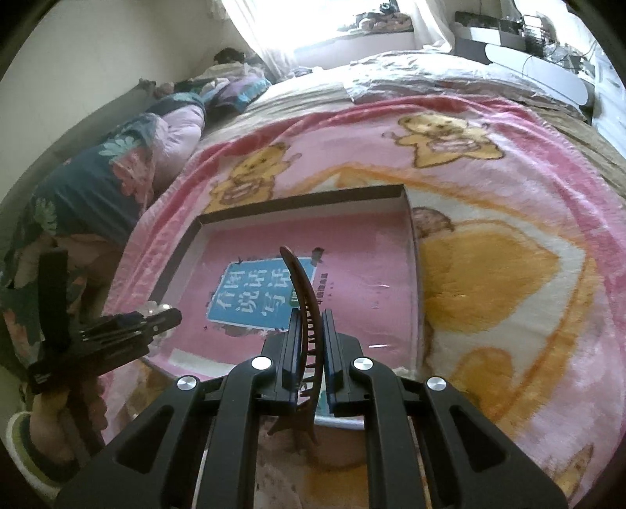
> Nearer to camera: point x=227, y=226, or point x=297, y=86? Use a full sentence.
From the camera's viewpoint, the closer of point x=227, y=226 and point x=297, y=86 is point x=227, y=226.
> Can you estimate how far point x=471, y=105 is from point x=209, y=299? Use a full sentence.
The estimated distance from point x=471, y=105 to point x=209, y=299 is 642 millimetres.
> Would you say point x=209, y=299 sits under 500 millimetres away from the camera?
Yes
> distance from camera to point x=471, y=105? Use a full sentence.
Point x=471, y=105 is at a depth of 374 millimetres.
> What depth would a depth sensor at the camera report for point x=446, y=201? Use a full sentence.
Along the camera's viewing axis, point x=446, y=201 is 248 millimetres out.
